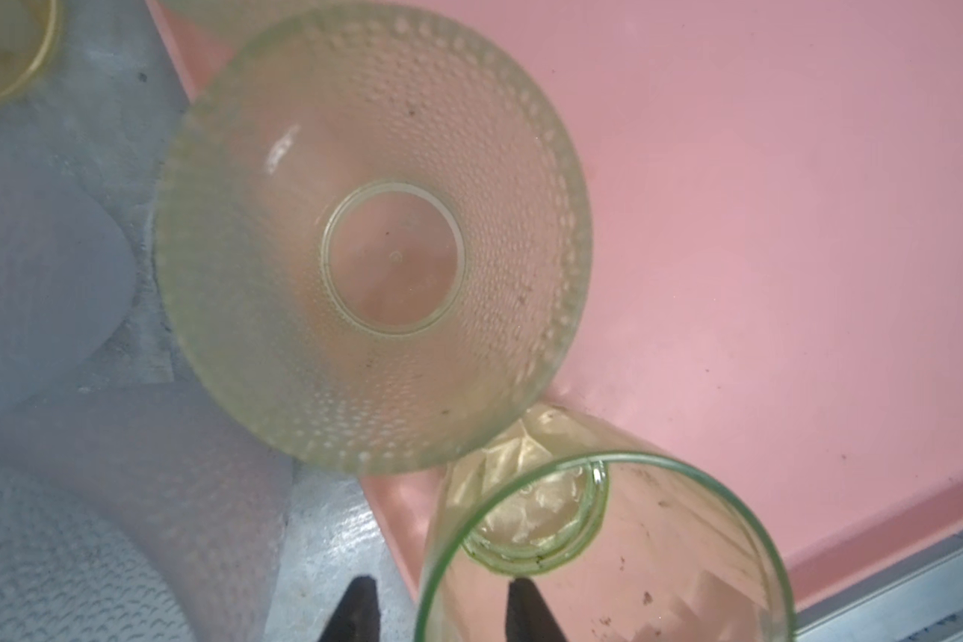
Q1. What is the lateral distance, with direction, from the gripper tips to the pink tray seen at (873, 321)?
[A] left by 15.1 centimeters [B] right by 15.1 centimeters
A1. B

Q2. What's the along-axis gap between the gripper tips and the pink tray?
[A] 1.6 centimeters [B] 2.9 centimeters [C] 9.3 centimeters [D] 5.2 centimeters
A2. C

